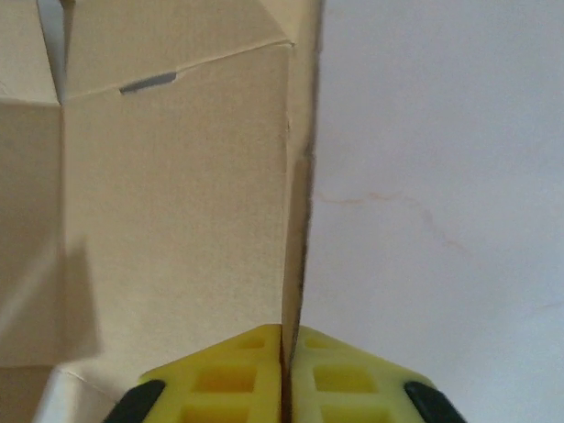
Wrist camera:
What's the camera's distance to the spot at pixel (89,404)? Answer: 193 millimeters.
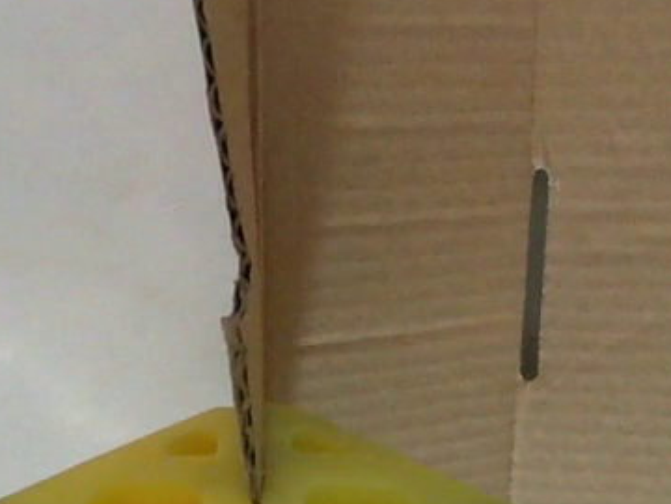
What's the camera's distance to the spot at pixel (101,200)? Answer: 149 millimeters.
